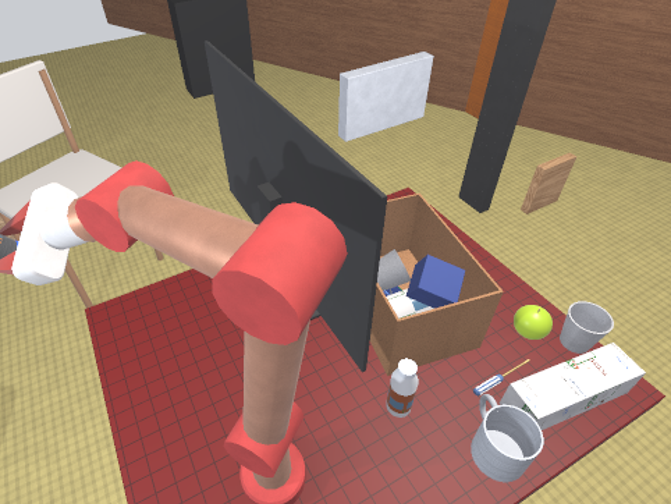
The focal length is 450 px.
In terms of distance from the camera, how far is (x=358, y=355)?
2.520 ft

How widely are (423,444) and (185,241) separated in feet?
1.914

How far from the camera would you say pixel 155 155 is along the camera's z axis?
2.695m

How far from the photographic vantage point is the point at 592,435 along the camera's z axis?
0.808 m

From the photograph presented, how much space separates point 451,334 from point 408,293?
0.352ft

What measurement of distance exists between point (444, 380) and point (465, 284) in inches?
7.43

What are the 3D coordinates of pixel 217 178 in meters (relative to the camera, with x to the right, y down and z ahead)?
(-0.676, -0.420, 2.522)

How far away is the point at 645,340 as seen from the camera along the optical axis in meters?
1.809

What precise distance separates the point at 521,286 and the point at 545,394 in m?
0.317

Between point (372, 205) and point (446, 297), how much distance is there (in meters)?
0.340

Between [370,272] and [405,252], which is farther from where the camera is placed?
[405,252]

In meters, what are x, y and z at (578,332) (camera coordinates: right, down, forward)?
(0.447, 0.147, 0.879)

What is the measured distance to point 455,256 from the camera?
919 millimetres

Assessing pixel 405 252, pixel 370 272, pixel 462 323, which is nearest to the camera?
pixel 370 272

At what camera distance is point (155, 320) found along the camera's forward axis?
947 mm

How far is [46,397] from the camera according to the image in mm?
1546

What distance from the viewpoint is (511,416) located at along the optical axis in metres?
0.760

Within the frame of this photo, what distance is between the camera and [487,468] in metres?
0.738

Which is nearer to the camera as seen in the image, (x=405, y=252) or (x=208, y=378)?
(x=208, y=378)

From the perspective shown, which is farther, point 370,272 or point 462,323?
point 462,323

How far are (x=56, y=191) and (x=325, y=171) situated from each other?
373 mm

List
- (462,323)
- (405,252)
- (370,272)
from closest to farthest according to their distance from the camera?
(370,272), (462,323), (405,252)

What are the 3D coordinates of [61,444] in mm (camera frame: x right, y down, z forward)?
(-907, 640, 1431)
